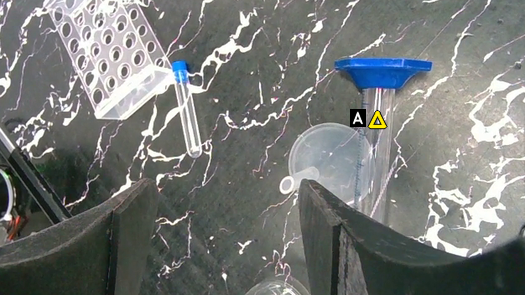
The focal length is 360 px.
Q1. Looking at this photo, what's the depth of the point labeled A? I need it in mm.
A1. 233mm

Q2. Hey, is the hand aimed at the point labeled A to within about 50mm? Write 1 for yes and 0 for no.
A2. 0

